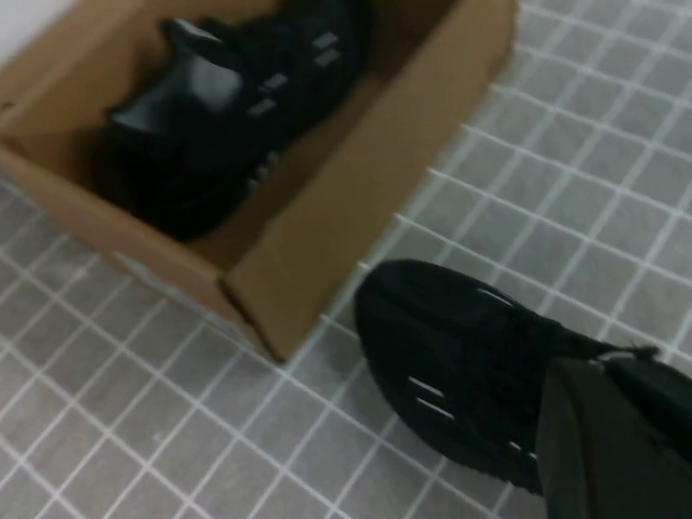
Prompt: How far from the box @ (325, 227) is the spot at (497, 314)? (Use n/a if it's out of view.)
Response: It comes to 0.113 meters.

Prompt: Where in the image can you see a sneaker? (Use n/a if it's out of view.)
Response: (465, 369)

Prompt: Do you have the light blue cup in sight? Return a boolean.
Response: false

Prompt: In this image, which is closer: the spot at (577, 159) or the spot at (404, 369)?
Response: The spot at (404, 369), it seems.

